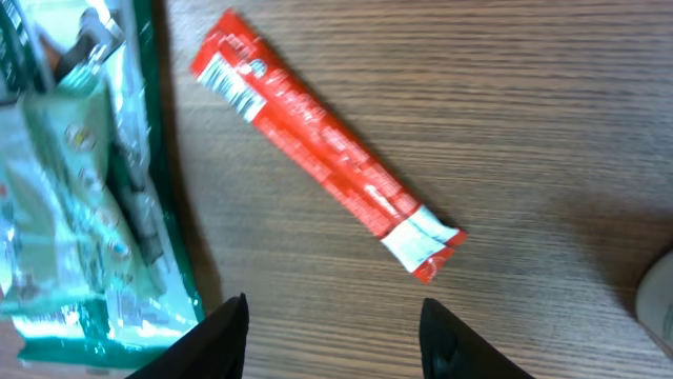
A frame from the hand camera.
the red snack packet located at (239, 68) left/right of gripper = Left.
fingertips to the small barcode along approach axis = 8.9 centimeters.
the red snack packet ahead of fingertips along the tool axis = 8.7 centimeters.
the small barcode L/R of the fingertips = Left.
required vertical end effector shift to the small barcode, wrist frame = Up 5.2 centimeters.
